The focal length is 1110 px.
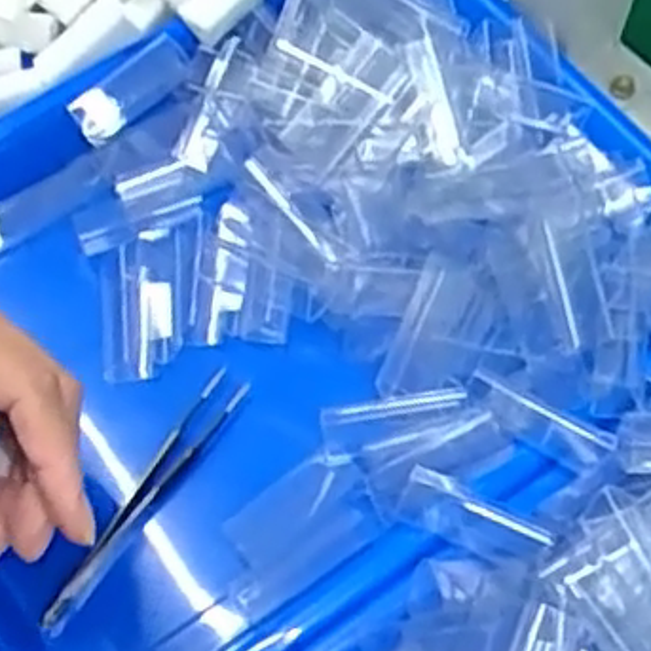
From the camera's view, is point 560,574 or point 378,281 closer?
point 560,574

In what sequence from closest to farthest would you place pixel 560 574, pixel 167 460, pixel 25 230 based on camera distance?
1. pixel 560 574
2. pixel 167 460
3. pixel 25 230

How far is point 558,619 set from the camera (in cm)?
37.2

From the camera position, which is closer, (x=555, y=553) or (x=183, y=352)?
(x=555, y=553)

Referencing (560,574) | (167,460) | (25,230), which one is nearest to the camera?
(560,574)

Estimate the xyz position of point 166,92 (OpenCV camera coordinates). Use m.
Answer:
(-0.069, -0.100, 0.485)

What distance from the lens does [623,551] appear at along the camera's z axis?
37.6 cm

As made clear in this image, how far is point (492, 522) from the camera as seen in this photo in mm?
383

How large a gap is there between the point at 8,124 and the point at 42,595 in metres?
0.20

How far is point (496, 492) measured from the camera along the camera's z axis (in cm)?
39.6

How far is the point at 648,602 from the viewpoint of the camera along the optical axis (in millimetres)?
370

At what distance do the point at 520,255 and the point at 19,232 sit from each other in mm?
205

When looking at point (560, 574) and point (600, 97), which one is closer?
point (560, 574)

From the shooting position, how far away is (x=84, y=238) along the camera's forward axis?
46.5 centimetres

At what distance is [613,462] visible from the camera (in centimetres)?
38.8

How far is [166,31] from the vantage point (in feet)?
1.57

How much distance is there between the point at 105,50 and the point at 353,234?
137 mm

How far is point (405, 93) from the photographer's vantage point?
447 mm

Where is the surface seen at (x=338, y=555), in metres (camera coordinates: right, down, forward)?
(0.005, 0.083, 0.399)

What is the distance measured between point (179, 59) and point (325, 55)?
67 mm

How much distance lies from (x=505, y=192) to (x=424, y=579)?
151 mm

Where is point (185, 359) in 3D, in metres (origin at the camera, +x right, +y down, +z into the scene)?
(-0.056, 0.014, 0.444)
